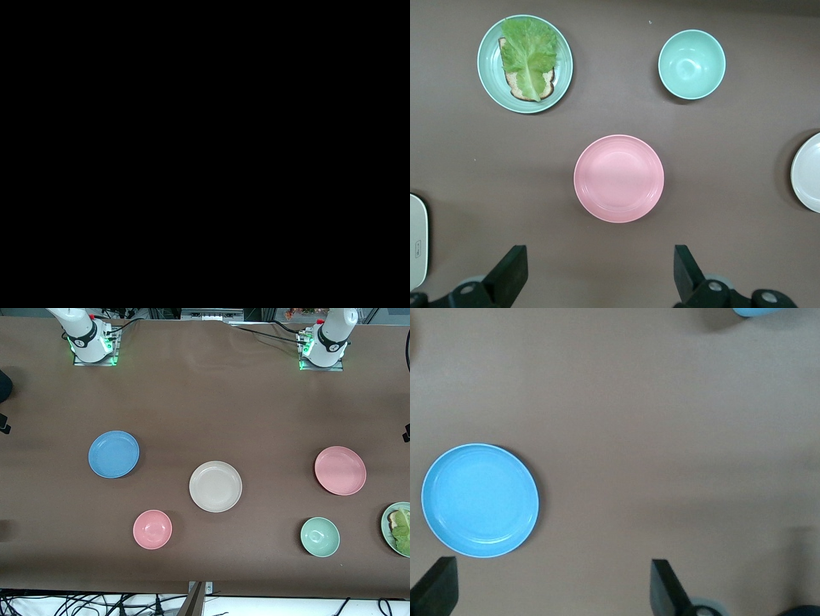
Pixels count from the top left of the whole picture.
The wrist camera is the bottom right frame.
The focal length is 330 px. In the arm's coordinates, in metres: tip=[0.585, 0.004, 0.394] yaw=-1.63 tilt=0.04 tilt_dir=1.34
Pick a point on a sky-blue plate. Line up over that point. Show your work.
Sky-blue plate: at (480, 500)
Spot straight below the gripper: (578, 457)
Gap right in the picture ≈ -0.171 m
Gap up in the picture ≈ -0.074 m
Picture right, in the arm's axes = (cos(yaw), sin(yaw)) = (cos(-1.63), sin(-1.63)) = (-0.059, -0.998)
Picture up, in the arm's axes = (-sin(yaw), cos(yaw)) = (0.998, -0.059)
Move = gap right × picture right + gap up × picture up = -0.171 × (-0.059, -0.998) + (-0.074) × (0.998, -0.059) = (-0.064, 0.175) m
Target = tip + move = (0.585, 0.004) + (-0.064, 0.175) = (0.521, 0.179) m
Distance to move = √((-0.064)² + 0.175²) = 0.186 m
Lined up to begin with (within 0.02 m)? 0.186 ≥ 0.02, so no
